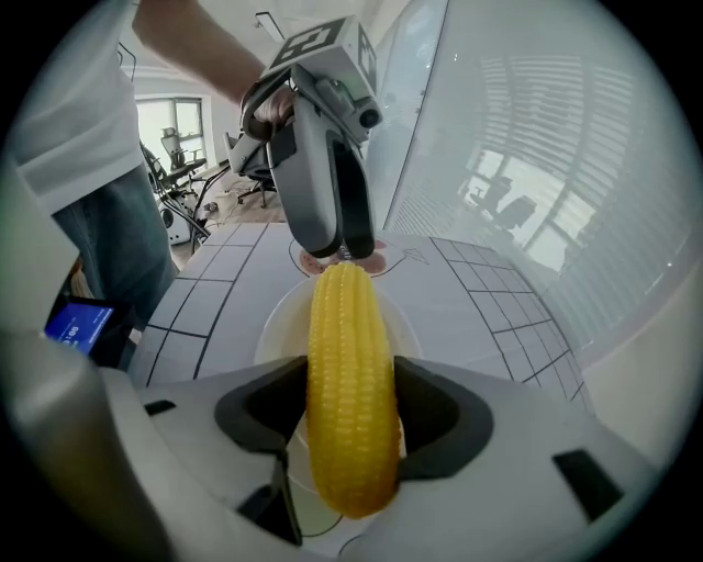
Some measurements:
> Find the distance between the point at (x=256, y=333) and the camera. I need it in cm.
The point at (x=256, y=333) appears at a camera distance of 12.9cm.
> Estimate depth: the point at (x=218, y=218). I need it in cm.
The point at (x=218, y=218) has a depth from the camera of 142.6cm.
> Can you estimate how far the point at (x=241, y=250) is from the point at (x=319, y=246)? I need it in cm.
The actual distance between the point at (x=319, y=246) and the point at (x=241, y=250) is close to 17.6cm.
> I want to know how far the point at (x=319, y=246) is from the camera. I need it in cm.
From the viewpoint of this photo, the point at (x=319, y=246) is 8.6cm away.
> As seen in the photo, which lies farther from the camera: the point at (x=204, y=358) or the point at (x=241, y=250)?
Depth comparison of the point at (x=204, y=358) and the point at (x=241, y=250): the farther is the point at (x=241, y=250).
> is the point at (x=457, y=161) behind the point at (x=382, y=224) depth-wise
nope
